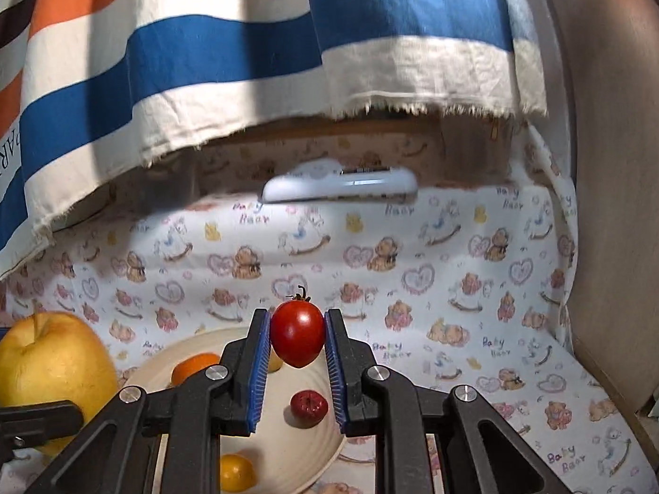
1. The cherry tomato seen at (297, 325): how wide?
2.6 cm
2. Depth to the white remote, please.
24.7 cm
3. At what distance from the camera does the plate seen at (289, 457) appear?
16.0 cm
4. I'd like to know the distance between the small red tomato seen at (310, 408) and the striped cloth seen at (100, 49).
36.8 cm
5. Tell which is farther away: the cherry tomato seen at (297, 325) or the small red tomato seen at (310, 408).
the small red tomato
